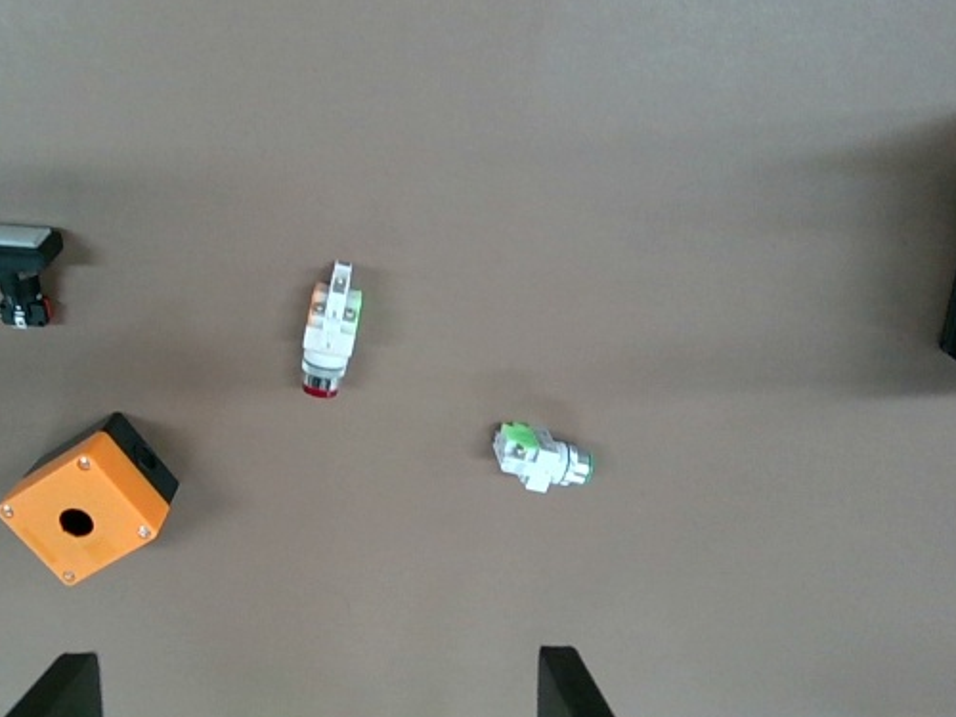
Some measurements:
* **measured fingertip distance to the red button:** 30 cm
